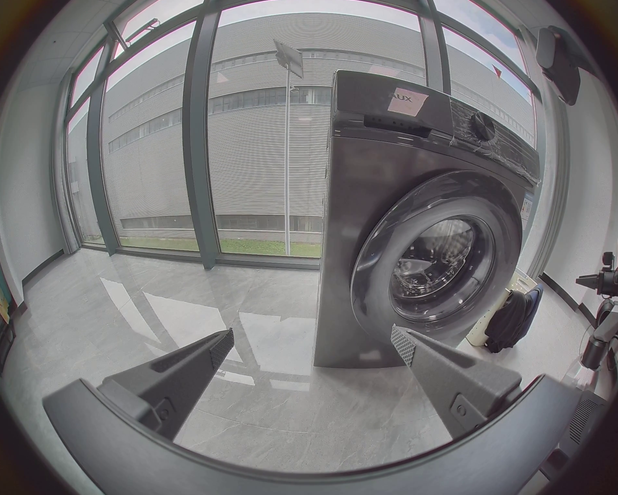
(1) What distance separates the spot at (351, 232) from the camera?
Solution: ~309 millimetres
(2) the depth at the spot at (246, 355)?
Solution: ~583 millimetres
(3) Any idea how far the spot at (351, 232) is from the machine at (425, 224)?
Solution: ~140 millimetres
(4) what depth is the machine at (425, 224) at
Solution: ~270 millimetres
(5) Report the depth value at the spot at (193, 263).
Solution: ~1171 millimetres
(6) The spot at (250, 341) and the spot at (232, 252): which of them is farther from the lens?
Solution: the spot at (232, 252)
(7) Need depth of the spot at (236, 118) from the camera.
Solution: ~812 millimetres
